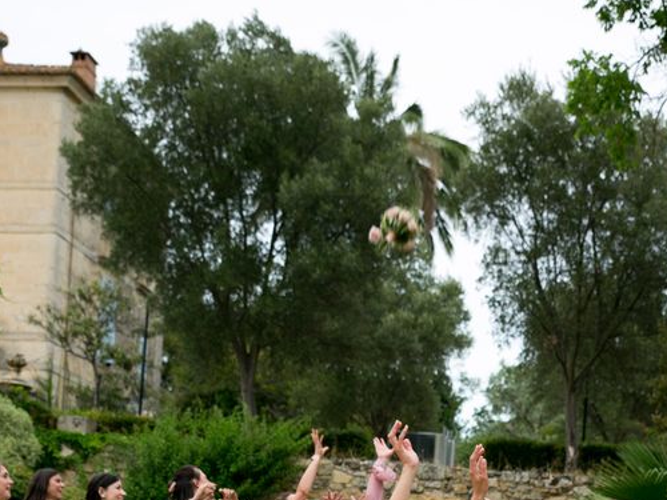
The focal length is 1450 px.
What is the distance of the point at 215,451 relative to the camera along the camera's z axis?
75.4 feet

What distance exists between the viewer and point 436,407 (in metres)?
38.0

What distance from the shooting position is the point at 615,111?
21.5m

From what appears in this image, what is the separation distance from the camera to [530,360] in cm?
3405

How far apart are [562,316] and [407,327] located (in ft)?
19.7

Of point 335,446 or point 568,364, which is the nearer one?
point 335,446

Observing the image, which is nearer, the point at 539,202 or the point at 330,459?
the point at 330,459

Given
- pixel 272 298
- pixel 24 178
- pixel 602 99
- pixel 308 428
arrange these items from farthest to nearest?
pixel 24 178 → pixel 272 298 → pixel 308 428 → pixel 602 99

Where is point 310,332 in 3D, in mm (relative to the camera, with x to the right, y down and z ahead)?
(-482, 1711, 30055)

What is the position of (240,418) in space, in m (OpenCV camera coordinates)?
(-1.53, 2.77, 24.02)

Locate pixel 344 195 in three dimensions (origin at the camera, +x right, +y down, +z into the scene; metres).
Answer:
(0.23, -1.12, 29.64)

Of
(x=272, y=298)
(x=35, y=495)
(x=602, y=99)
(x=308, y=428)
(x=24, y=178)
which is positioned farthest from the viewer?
(x=24, y=178)

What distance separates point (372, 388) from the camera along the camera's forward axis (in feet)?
120

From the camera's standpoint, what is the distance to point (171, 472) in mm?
22488

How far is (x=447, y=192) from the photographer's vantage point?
42552 millimetres

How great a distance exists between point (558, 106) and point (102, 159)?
1013 cm

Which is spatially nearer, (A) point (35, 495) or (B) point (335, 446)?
(A) point (35, 495)

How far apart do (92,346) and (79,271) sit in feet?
9.69

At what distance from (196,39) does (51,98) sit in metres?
7.96

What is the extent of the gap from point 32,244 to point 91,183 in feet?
20.5

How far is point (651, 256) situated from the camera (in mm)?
32192

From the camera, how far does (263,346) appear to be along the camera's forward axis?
3042 centimetres

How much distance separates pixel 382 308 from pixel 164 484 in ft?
39.0
